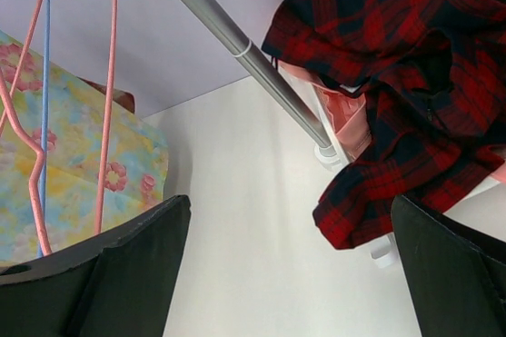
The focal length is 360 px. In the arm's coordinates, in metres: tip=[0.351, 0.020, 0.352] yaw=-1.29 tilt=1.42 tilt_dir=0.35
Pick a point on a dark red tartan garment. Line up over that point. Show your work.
Dark red tartan garment: pixel (457, 37)
Going straight down, the gripper lands at: (419, 306)
Gap right in the image ~ 0.097 m
Gap up in the image ~ 0.179 m
Image right, in the arm's axes = (cos(yaw), sin(yaw)) = (cos(-1.29), sin(-1.29)) = (0.277, -0.961)
Image up, in the arm's axes = (-sin(yaw), cos(yaw)) = (0.961, 0.277)
Move = gap right * image right + gap up * image up = 0.097 * (0.277, -0.961) + 0.179 * (0.961, 0.277) = (0.199, -0.044) m
Goal = tip + move = (0.351, 0.020) + (0.199, -0.044) = (0.550, -0.024) m
Distance to move = sqrt(0.199**2 + (-0.044)**2) = 0.204 m
Lined up before moving (within 0.02 m)? 0.204 >= 0.02, so no
